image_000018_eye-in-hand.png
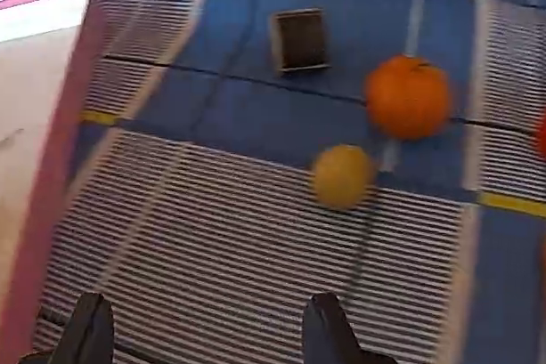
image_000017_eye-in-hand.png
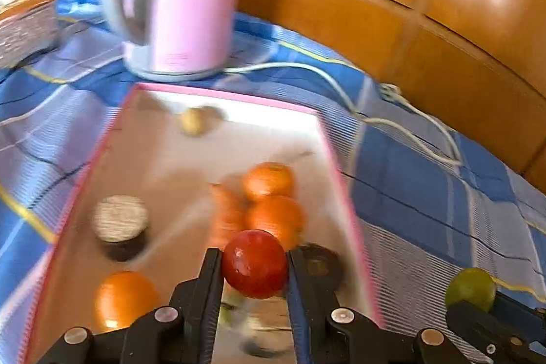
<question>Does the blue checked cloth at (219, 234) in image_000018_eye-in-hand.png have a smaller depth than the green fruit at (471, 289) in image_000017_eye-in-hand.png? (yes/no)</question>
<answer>no</answer>
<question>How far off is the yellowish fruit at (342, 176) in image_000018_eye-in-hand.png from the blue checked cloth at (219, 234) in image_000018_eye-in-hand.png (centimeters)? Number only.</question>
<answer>5.4</answer>
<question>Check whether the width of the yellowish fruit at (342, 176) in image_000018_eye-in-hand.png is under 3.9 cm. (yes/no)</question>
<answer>yes</answer>
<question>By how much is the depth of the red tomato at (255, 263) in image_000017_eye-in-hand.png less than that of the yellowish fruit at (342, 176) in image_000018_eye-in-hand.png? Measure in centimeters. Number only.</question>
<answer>10.3</answer>
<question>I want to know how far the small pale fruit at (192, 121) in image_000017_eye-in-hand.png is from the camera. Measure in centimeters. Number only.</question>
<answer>25.8</answer>
